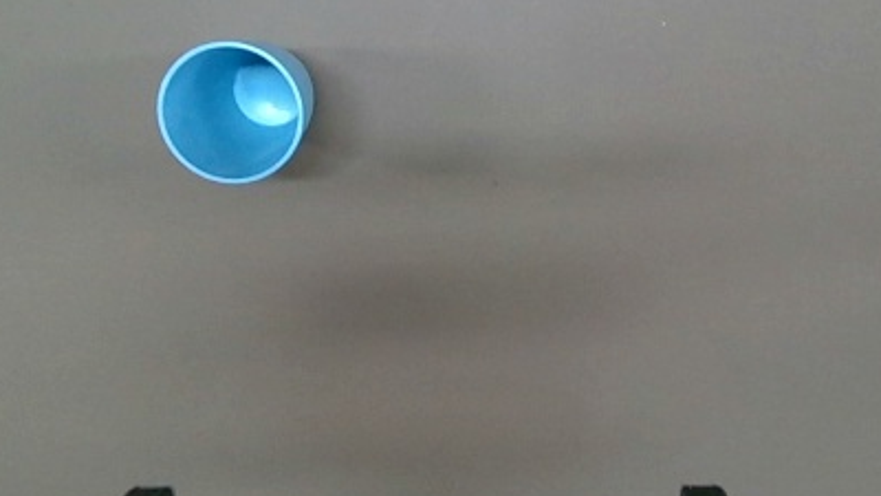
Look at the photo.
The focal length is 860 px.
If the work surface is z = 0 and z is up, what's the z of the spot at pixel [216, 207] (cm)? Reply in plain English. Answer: Its height is 0.0 centimeters.
